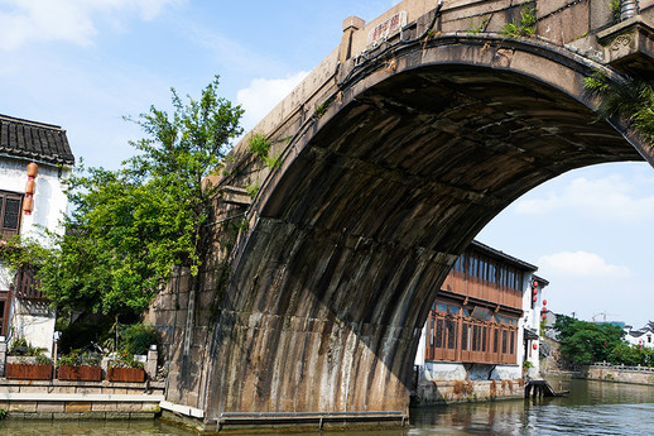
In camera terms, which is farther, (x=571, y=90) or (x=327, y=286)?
(x=327, y=286)

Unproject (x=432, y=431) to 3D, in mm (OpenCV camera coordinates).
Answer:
(3078, 6219, 18475)

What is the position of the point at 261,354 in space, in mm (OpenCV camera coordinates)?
(-1583, 3402, 16208)

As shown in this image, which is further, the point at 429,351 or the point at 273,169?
the point at 429,351

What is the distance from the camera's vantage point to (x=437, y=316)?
2749 cm

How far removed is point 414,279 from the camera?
17.8 m

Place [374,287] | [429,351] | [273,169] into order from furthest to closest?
[429,351] → [374,287] → [273,169]

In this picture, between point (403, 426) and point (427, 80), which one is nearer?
point (427, 80)

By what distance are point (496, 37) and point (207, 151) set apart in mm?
10341

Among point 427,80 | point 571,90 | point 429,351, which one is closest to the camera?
point 571,90

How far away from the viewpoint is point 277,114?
15337 millimetres

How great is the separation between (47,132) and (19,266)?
6.02 metres

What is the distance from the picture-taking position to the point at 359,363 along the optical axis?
1796 centimetres

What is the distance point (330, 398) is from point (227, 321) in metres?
3.81

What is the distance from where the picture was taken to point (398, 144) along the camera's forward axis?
546 inches

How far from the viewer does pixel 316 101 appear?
13.5 meters

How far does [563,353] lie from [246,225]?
59.4 meters

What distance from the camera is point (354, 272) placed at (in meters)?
16.8

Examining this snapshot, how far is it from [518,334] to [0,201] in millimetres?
26273

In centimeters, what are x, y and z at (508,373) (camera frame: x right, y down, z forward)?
(981, 840, 3430)

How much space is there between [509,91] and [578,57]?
358 centimetres

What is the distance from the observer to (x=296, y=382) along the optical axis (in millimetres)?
16824

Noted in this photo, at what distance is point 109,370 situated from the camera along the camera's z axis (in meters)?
17.7
